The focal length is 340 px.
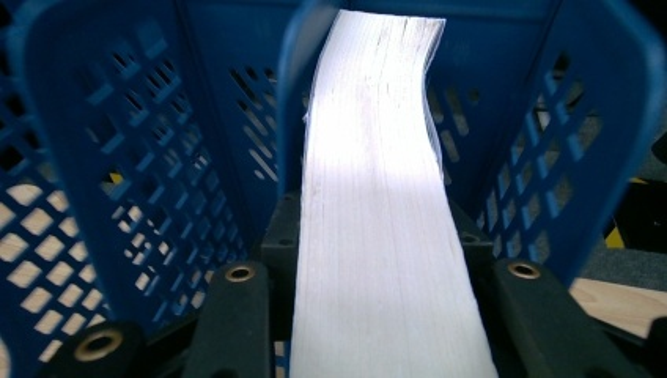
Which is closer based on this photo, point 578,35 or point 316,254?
point 316,254

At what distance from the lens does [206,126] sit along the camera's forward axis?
200mm

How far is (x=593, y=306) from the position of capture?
31.5 centimetres

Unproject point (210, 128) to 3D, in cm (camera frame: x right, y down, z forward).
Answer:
(-7.3, -3.6, 20.4)

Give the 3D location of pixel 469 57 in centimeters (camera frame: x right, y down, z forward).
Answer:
(6.0, -5.8, 15.0)

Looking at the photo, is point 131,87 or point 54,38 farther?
point 131,87

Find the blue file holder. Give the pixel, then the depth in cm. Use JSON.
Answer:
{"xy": [142, 158], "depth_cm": 15.9}

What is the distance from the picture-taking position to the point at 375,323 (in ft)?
0.215

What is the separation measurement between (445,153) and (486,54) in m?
0.057

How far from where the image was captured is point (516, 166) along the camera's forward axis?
0.484ft

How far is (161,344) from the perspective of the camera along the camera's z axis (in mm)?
62

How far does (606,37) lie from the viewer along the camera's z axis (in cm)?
9.2

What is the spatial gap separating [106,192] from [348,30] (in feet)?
0.382

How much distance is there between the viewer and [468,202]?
0.674 ft

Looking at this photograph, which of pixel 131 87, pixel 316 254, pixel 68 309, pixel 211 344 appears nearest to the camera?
pixel 211 344

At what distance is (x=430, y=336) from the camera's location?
0.209 ft

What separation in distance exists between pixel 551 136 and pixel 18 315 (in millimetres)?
278

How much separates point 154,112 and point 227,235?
11.7cm
